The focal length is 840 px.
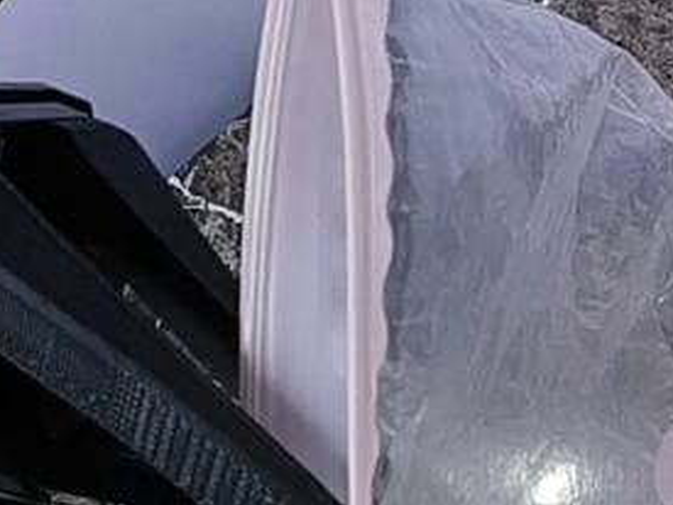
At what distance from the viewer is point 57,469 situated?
11.9cm

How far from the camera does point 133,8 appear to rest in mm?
576

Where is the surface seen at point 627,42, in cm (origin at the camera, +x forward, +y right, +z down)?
(49.1, 18.1, -13.1)

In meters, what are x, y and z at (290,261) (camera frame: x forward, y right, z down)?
(0.106, -0.006, 0.001)

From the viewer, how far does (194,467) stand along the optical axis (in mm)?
99

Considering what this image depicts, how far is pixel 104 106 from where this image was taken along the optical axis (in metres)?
0.598

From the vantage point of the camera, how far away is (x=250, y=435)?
3.99 inches

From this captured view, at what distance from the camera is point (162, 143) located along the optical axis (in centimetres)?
64.1

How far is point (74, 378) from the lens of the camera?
98 millimetres

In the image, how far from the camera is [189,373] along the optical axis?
0.333 feet

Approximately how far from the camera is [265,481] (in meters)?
0.099

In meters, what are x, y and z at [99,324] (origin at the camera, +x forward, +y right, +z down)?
(0.098, -0.029, 0.009)
